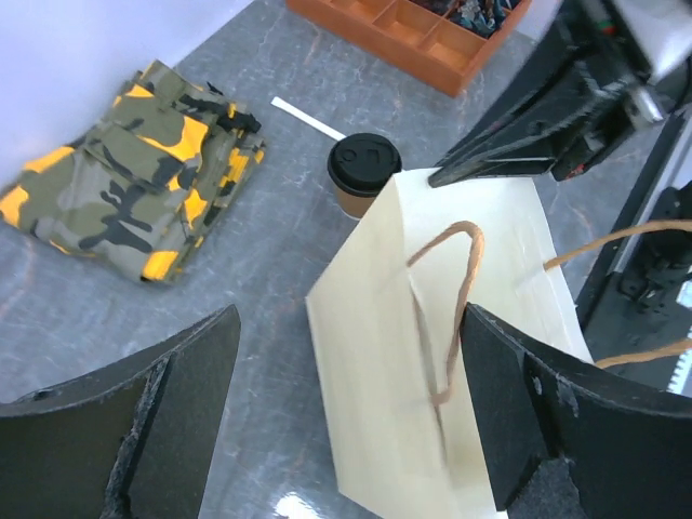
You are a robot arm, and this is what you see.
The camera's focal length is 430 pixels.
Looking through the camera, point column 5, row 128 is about 0.533 meters away.
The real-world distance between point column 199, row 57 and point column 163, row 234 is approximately 0.346 meters.
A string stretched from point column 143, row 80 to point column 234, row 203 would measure 0.223 meters.
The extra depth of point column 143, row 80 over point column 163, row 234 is 0.078 meters.
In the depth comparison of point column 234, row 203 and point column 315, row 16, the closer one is point column 234, row 203.
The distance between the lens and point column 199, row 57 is 0.691 meters.
